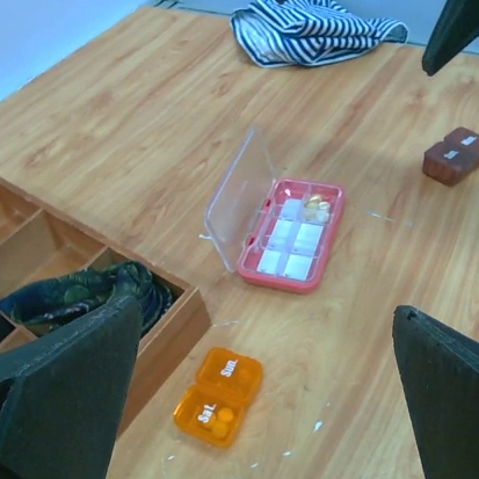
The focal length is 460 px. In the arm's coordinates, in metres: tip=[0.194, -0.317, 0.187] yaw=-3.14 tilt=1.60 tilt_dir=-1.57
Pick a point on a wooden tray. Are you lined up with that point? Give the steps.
Wooden tray: at (21, 241)
Spot straight below the gripper: (299, 469)
Offset right in the picture ≈ -0.224 m
Offset up in the picture ≈ 0.167 m
Picture right, in the arm's axes = (cos(yaw), sin(yaw)) = (cos(-3.14), sin(-3.14)) = (-1.000, -0.002)
Picture up, in the arm's axes = (-sin(yaw), cos(yaw)) = (0.002, -1.000)
Move = offset right · picture right + offset up · picture up = -0.224 · (-1.000, -0.002) + 0.167 · (0.002, -1.000) = (0.224, -0.167) m
Target = tip + move = (0.194, -0.317) + (0.224, -0.167) = (0.418, -0.484) m
Length of the move = √(0.224² + (-0.167)²) = 0.279 m
Lined up (within 0.02 m)? 0.279 ≥ 0.02, so no
